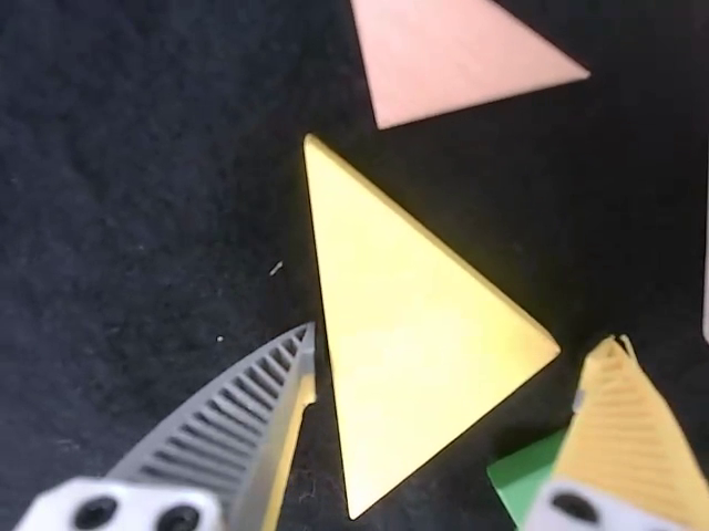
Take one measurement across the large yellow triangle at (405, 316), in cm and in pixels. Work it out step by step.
True size ≈ 3.8 cm
Edges: (326, 326), (514, 303)
Apparent size = √((514 - 326)² + (326 - 303)²) = 189 px
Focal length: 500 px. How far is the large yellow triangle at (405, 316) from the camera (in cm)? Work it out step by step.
Depth = focal length × true size / apparent size = 500 × 3.8 / 189 = 10.1 cm
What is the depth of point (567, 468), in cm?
8.2
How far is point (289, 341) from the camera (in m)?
0.105
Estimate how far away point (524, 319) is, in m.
0.103
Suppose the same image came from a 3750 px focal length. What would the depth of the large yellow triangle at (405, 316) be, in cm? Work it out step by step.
Depth = focal length × true size / apparent size = 3750 × 3.8 / 189 = 75.4 cm
